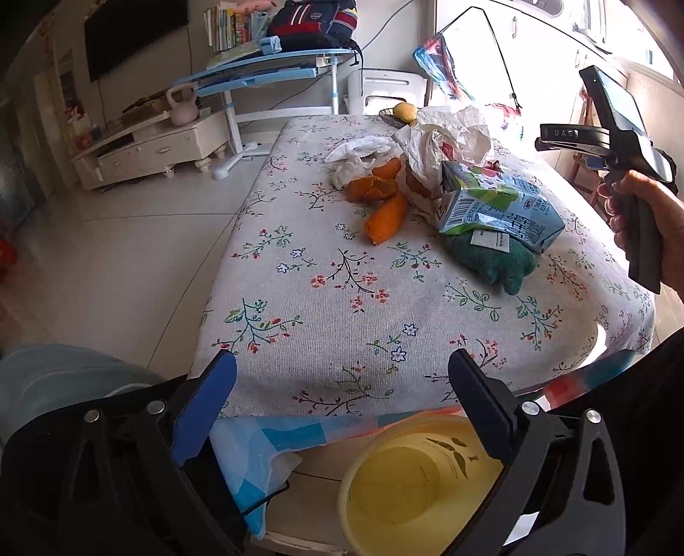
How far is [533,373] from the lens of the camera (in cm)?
14.7

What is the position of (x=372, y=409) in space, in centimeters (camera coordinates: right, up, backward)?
(2.0, -8.5, -15.4)

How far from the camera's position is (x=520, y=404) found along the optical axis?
6.3 centimetres

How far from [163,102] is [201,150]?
1.395ft

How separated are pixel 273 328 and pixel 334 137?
0.34 metres

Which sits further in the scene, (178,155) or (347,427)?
(178,155)

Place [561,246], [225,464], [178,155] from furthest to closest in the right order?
[178,155] > [561,246] > [225,464]

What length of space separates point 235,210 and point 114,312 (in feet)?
2.11

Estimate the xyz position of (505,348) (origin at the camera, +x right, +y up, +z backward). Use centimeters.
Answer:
(10.5, -4.5, -14.1)

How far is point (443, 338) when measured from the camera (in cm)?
14.8

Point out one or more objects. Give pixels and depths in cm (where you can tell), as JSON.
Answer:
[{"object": "crumpled white bag", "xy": [445, 141], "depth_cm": 19.9}, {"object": "flattened blue-green carton", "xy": [500, 205], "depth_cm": 16.6}, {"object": "green cloth", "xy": [492, 257], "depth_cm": 16.8}, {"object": "white tissue", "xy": [355, 156], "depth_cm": 27.4}, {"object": "yellow bucket", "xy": [411, 492]}, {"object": "table", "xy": [325, 308], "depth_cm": 16.7}]

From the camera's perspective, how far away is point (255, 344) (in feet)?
0.49

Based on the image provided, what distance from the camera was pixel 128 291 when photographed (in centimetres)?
75.1

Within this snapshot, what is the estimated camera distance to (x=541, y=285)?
0.17m

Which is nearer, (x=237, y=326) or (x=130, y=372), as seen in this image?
(x=237, y=326)

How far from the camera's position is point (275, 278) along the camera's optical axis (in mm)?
185

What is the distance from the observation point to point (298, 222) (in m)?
0.23

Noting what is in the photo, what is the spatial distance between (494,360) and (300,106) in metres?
1.52
